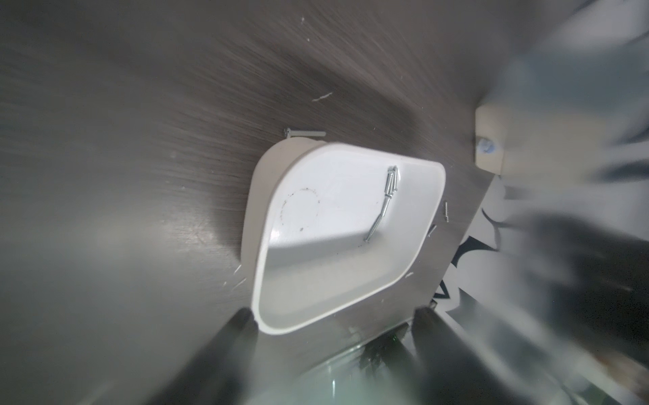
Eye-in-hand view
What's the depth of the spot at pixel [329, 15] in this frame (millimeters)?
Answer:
180 millimeters
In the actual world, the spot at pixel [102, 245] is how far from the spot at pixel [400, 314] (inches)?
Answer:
23.4 inches
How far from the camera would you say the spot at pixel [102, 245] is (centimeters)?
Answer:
14.7 centimeters
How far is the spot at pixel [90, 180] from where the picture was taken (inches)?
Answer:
5.2 inches
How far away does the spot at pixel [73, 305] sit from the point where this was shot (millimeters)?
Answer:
150 millimeters
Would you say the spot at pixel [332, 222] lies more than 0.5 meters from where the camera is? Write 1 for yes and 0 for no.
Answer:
0
